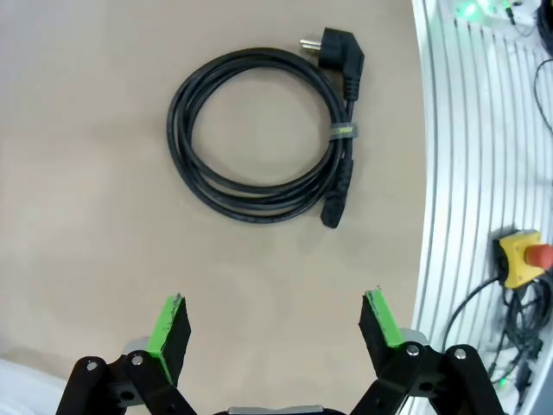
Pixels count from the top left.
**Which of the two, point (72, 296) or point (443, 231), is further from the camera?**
point (443, 231)

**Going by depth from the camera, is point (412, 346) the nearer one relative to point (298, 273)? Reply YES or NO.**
YES

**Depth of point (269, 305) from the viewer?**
278mm

